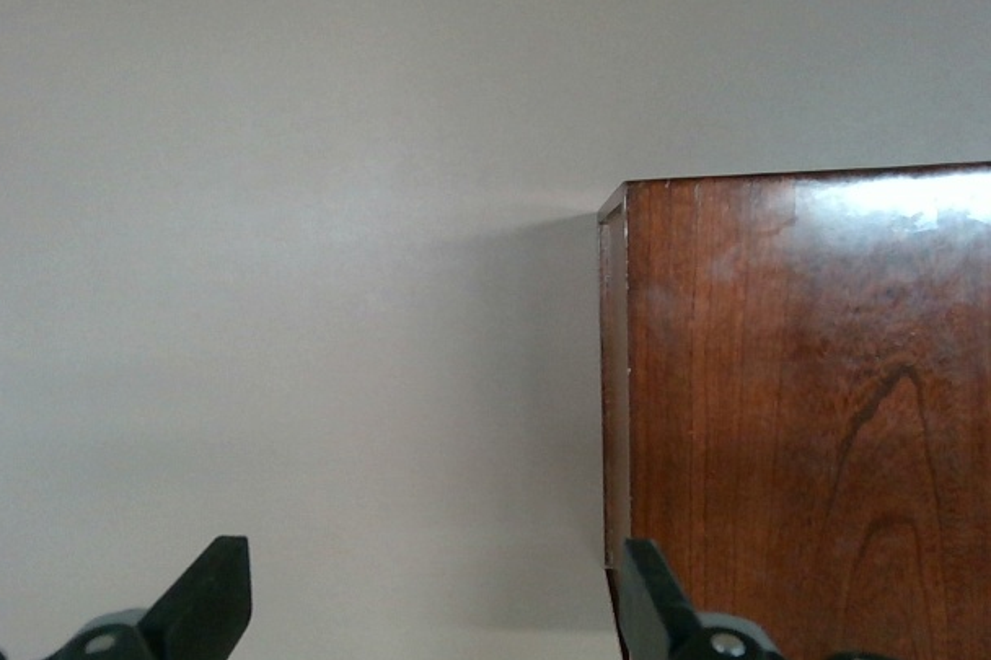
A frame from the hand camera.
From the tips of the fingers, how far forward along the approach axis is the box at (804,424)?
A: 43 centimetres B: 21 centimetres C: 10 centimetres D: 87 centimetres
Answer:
B: 21 centimetres
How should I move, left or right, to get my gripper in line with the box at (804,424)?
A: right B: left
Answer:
A: right
